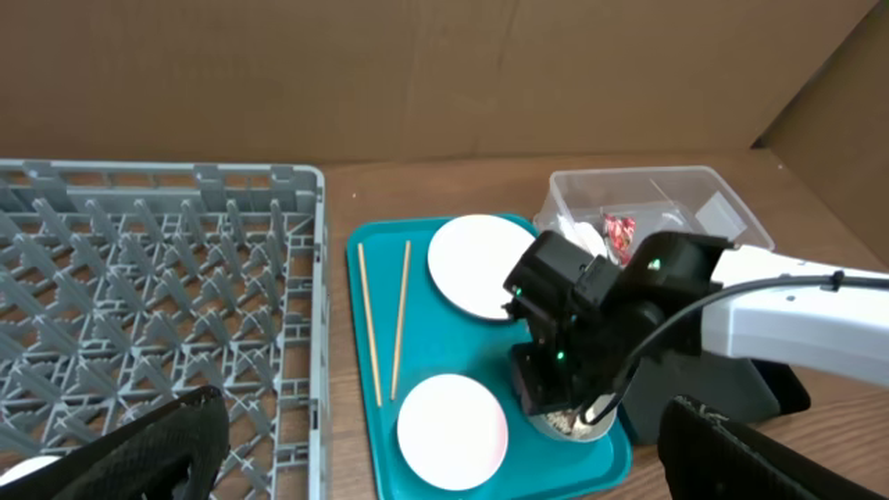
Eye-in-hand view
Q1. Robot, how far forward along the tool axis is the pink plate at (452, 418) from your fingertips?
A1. 30.3cm ahead.

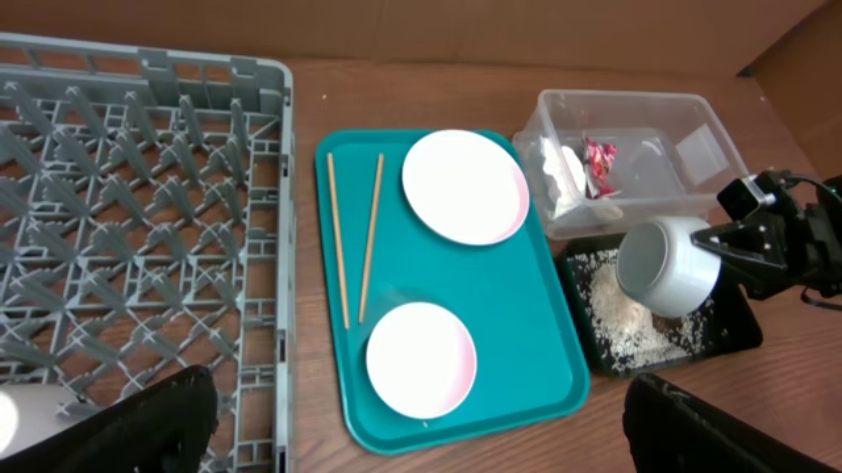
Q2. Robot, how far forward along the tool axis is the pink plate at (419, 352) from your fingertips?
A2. 30.0cm ahead.

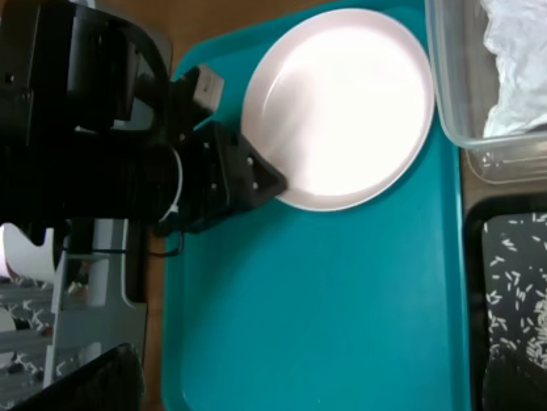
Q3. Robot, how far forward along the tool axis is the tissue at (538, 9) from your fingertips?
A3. 26.6cm ahead.

